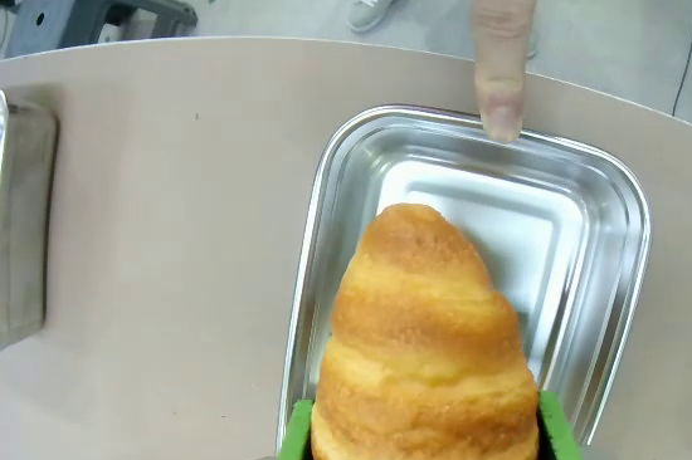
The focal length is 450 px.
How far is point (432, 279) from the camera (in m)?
0.11
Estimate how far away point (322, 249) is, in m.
0.17
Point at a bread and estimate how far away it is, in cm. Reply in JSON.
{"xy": [427, 387], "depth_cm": 10.0}
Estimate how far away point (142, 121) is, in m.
0.23
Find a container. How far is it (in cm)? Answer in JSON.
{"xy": [603, 295], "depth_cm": 17.8}
